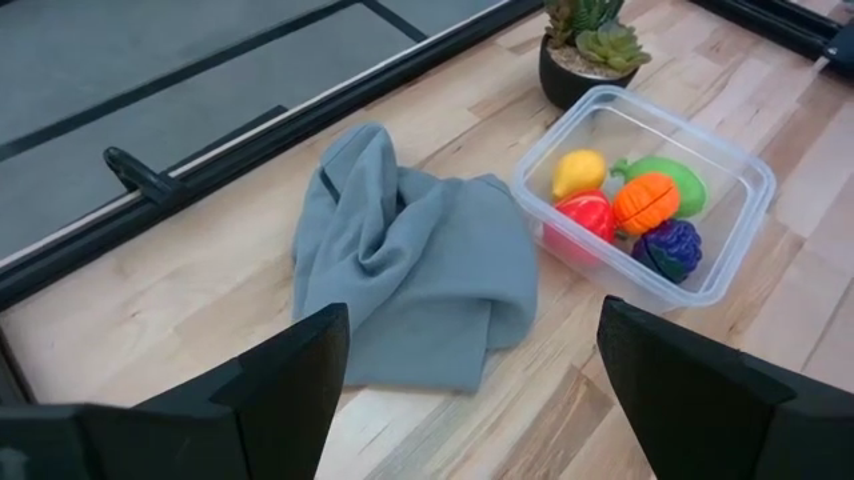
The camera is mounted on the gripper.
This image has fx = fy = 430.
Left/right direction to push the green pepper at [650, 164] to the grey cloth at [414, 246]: left.
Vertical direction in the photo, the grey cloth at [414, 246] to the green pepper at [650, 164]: up.
